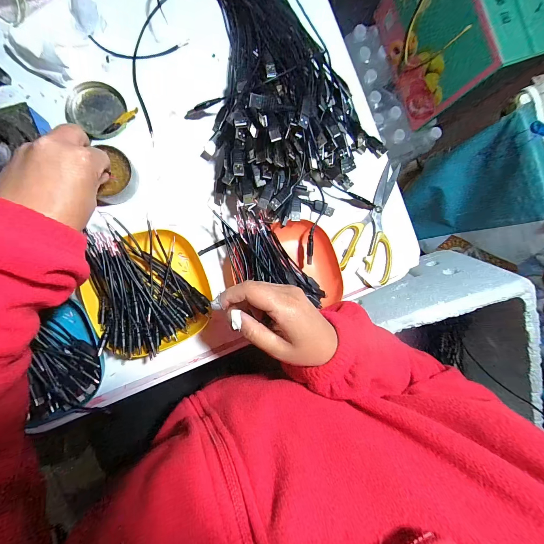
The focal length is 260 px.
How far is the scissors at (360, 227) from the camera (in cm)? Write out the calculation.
Edge pixels: (388, 160), (377, 287)
Real size across the view ≈ 18.5 cm
Size in pixels = √((388 − 377)² + (287 − 160)²) = 127 px
Distance = focal length × real size / size in pixels = 260 × 18.5 / 127 = 37.9 cm
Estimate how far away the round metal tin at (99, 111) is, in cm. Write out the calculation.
Edge pixels: (64, 110), (127, 110)
Real size across the view ≈ 8.0 cm
Size in pixels = 127 − 64 = 63 px
Distance = focal length × real size / size in pixels = 260 × 8.0 / 63 = 33.0 cm
